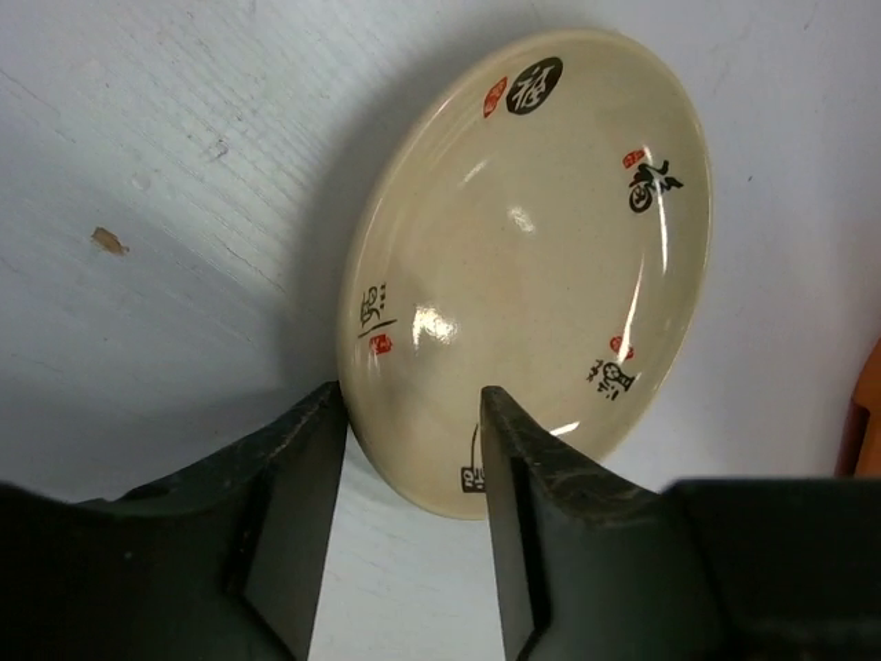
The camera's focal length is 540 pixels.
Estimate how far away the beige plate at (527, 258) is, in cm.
15.4
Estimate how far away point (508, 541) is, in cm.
9.4
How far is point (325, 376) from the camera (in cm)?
14.9
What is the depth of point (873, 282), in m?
0.362
